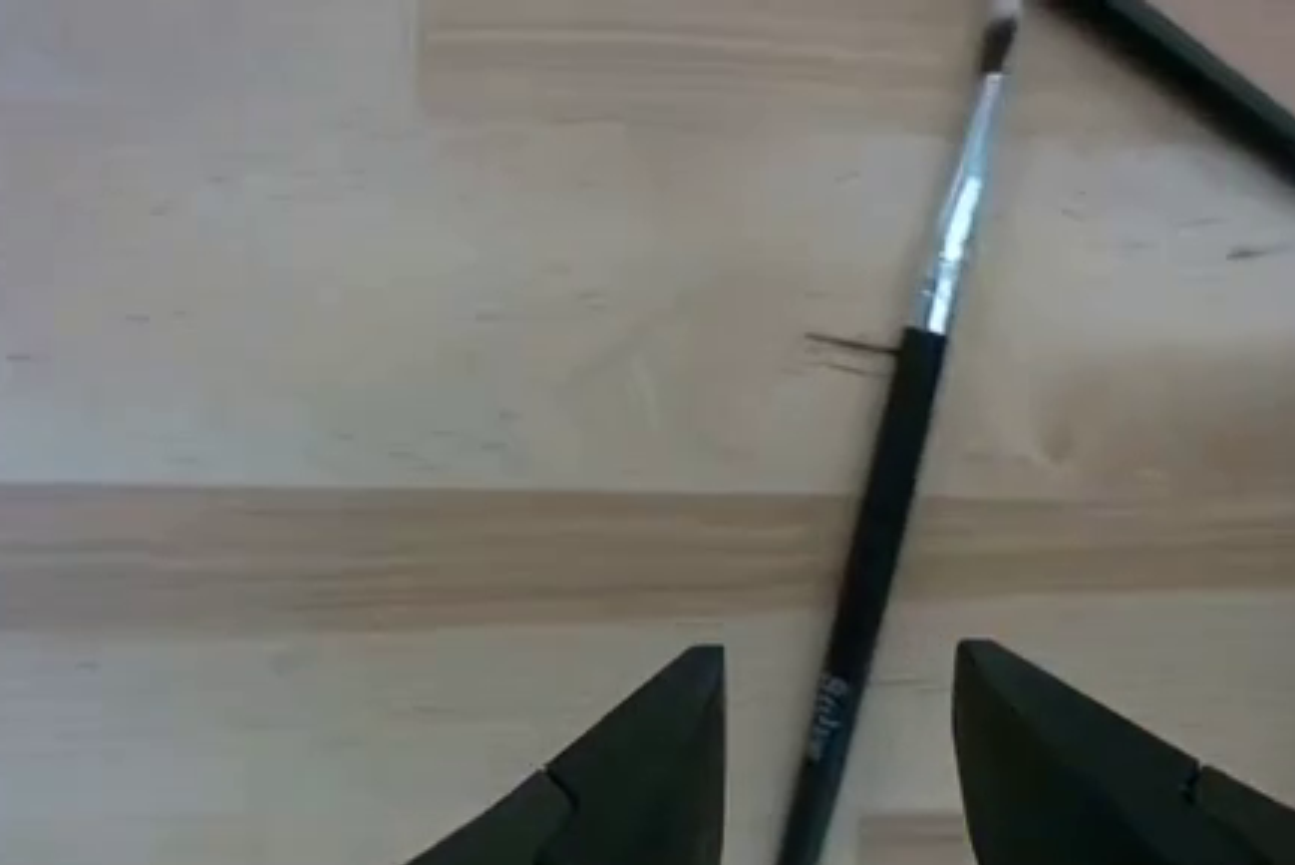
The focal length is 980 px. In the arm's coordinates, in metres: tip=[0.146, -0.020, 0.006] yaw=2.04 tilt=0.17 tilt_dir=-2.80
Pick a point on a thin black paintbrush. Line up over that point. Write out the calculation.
Thin black paintbrush: pixel (883, 507)
Going straight down, the gripper lands at: (842, 640)
Offset right in the picture ≈ 0.005 m
Offset up in the picture ≈ 0.018 m
Picture right, in the arm's axes = (cos(yaw), sin(yaw)) = (cos(2.04), sin(2.04)) = (-0.452, 0.892)
Picture up, in the arm's axes = (-sin(yaw), cos(yaw)) = (-0.892, -0.452)
Move = offset right × picture right + offset up × picture up = 0.005 × (-0.452, 0.892) + 0.018 × (-0.892, -0.452) = (-0.018, -0.004) m
Goal = tip + move = (0.146, -0.020) + (-0.018, -0.004) = (0.128, -0.024) m
Distance to move = √((-0.018)² + (-0.004)²) = 0.018 m
Lined up before the move (within 0.02 m)? 0.018 < 0.02, so yes
